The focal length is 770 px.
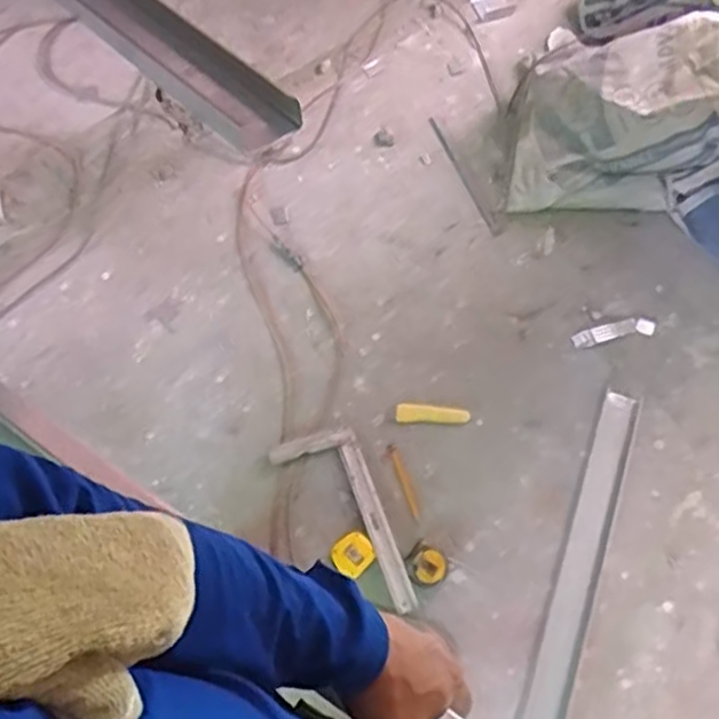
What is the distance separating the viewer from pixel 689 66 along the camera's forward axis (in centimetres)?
142.4

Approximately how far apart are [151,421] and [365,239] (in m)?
0.544

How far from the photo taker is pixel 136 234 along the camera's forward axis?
4.853ft

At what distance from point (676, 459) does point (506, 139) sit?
0.740 meters

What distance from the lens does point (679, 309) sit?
1492 mm

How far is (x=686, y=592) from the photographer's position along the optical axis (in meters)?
1.279

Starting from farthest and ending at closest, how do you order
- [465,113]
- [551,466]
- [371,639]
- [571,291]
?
[465,113] → [571,291] → [551,466] → [371,639]

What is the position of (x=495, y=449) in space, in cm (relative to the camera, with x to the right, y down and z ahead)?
(24.3, 16.1, 137.9)

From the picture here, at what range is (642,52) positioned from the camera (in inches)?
57.09

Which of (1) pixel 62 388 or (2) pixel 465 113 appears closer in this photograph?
(1) pixel 62 388

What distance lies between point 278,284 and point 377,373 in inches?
10.43

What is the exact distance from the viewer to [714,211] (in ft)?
4.995

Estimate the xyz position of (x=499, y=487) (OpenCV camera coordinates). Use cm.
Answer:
(24.6, 22.4, 135.1)

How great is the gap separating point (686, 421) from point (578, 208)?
0.471 m

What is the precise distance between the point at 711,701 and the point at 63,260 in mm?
1354

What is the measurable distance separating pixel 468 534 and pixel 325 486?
26.0cm

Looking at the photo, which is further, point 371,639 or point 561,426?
point 561,426

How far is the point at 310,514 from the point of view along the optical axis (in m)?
1.314

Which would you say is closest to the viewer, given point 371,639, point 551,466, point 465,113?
point 371,639

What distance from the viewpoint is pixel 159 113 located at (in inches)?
63.27

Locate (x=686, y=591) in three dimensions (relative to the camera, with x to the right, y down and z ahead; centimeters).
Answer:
(54.4, 38.6, 128.1)

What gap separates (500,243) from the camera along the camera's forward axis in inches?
60.75
